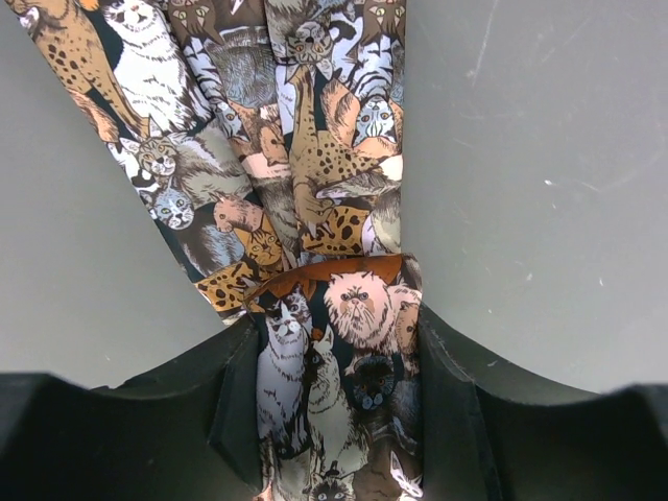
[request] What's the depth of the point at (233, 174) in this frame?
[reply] approx. 11.2 cm
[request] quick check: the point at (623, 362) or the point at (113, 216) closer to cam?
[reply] the point at (113, 216)
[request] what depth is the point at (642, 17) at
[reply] approx. 10.9 cm
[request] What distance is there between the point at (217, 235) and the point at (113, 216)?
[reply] approx. 4.6 cm
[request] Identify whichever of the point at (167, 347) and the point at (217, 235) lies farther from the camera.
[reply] the point at (167, 347)
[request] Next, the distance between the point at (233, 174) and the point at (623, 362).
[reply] approx. 16.4 cm
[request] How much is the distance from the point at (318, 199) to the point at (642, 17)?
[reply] approx. 10.0 cm
